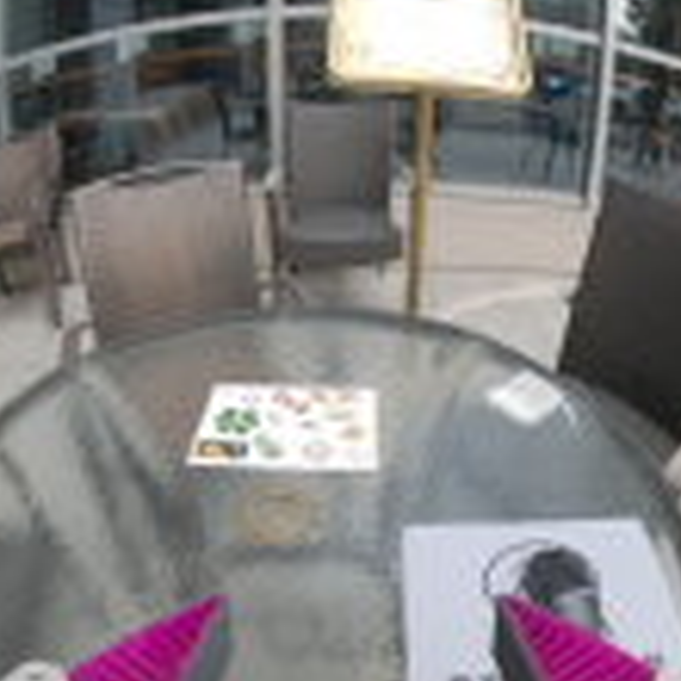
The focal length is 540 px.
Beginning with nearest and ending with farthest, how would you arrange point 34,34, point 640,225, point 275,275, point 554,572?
1. point 554,572
2. point 640,225
3. point 275,275
4. point 34,34

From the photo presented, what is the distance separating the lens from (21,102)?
106.91 inches

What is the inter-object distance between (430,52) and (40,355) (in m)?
2.092

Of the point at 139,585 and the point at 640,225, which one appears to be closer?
the point at 139,585

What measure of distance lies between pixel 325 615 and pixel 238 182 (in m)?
1.275

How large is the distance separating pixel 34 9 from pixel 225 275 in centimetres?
255.7

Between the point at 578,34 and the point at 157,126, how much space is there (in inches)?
94.30

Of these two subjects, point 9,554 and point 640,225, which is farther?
point 640,225

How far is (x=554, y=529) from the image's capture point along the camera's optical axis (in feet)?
1.639

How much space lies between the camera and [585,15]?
233.4 cm

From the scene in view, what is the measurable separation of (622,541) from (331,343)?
1.635 ft

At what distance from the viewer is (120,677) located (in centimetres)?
9.5

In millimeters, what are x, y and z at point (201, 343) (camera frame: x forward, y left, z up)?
(816, 214, -2)

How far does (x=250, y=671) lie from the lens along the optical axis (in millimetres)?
376

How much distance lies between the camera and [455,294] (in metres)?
2.684

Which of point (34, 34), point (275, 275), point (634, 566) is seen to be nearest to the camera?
point (634, 566)

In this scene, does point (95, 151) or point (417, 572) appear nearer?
point (417, 572)

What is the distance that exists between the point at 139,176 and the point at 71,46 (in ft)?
5.898

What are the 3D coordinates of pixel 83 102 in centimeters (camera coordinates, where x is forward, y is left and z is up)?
(276.2, 153.6, 146.9)

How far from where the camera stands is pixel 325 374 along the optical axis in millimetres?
744

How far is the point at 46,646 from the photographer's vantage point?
37.5 cm

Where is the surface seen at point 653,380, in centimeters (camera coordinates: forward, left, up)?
(113.6, -74.4, -8.0)

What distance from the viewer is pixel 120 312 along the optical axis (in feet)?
4.538
